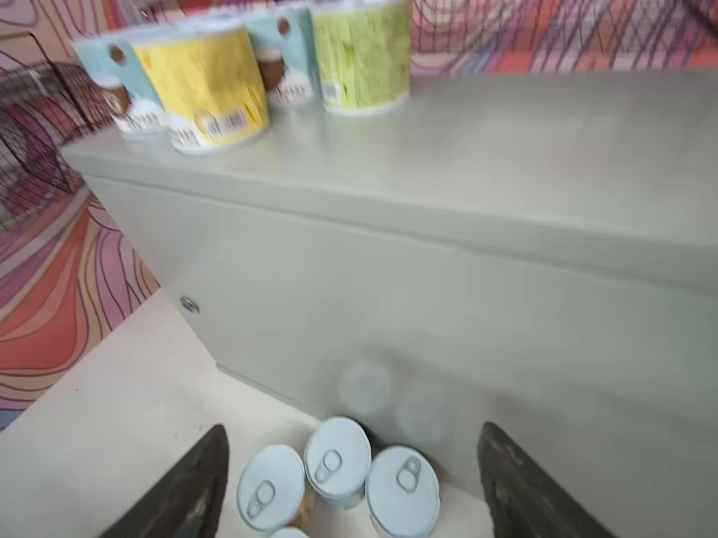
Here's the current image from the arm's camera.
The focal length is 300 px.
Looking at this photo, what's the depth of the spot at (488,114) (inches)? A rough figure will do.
8 in
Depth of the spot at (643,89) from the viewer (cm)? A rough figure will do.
20 cm
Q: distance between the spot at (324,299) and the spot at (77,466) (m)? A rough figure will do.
0.47 m
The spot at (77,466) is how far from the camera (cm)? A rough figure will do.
41 cm
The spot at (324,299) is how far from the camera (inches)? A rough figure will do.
9 in
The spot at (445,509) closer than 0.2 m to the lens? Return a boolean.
False
